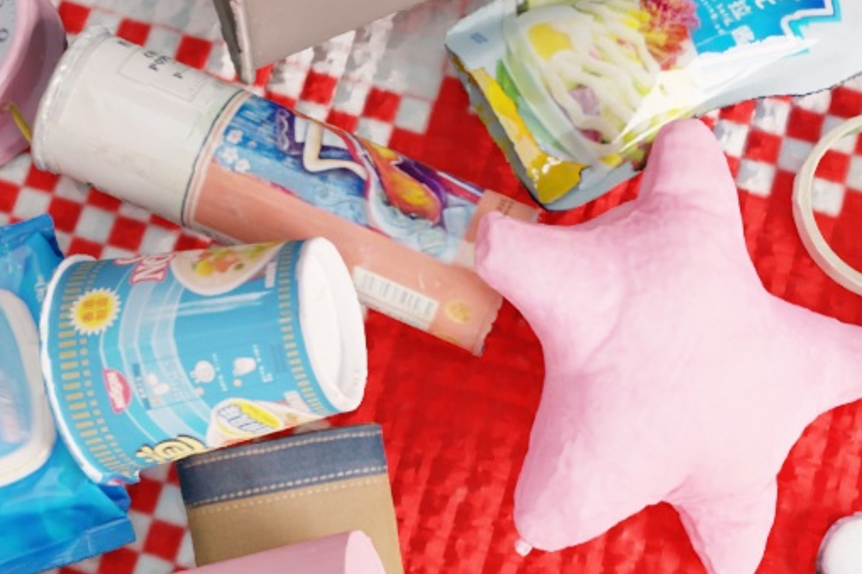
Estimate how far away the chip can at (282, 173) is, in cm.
67.9
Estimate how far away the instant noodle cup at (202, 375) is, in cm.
63.2
